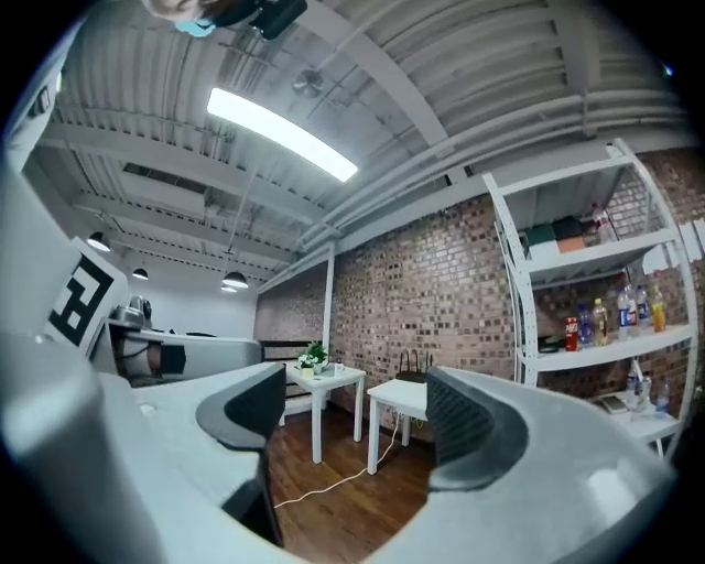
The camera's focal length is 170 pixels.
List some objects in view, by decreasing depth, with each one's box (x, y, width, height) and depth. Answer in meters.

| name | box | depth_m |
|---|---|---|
| black pendant lamp | [223, 272, 26, 17] | 2.667 |
| potted green plant | [307, 343, 20, 32] | 1.428 |
| potted green plant | [297, 352, 18, 25] | 1.281 |

